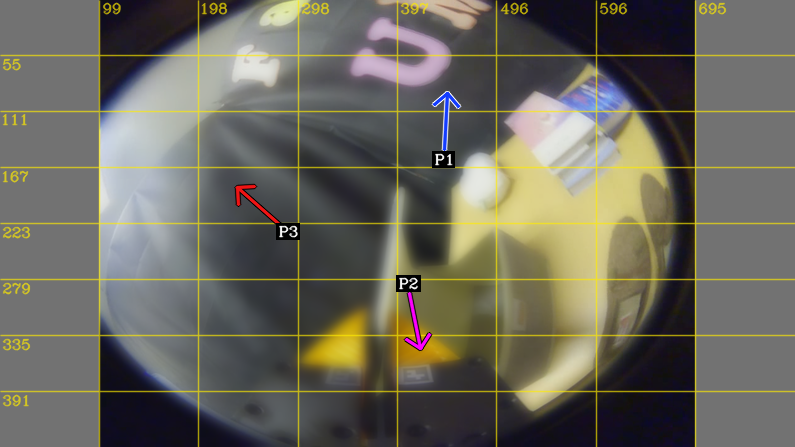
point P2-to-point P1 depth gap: 48.0 cm
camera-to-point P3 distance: 54.2 cm
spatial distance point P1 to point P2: 78.2 cm
